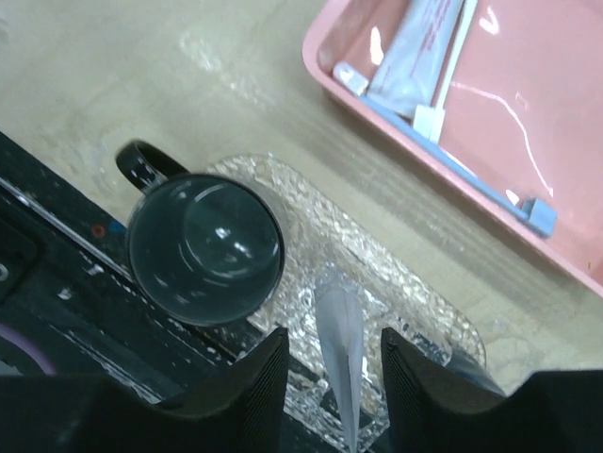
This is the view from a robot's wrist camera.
Query: Along the viewing direction, how far away is the surface at (427, 51) in mm? No need to be exact.
Result: 284
Query: Camera distance of the surface at (164, 245) in mm? No need to be exact.
Result: 275
Query: Give me the depth of the surface at (1, 370). Use mm. No need to be exact.
Result: 347
Query: How far is the surface at (1, 370) away from the surface at (427, 51) in mm? No need to be exact.
Result: 411
Query: How much distance separates the camera from the surface at (8, 259) in mm? No need to be exact.
Result: 331
Query: Can you tell how far the surface at (159, 197) is from the camera in mm? No need to be exact.
Result: 241
Query: Estimate how far from the lens the surface at (584, 73) is. Use mm. No need to be exact.
Result: 295
Query: Would you say the surface at (574, 304) lies more than 600 mm from where the camera is?
Result: No.
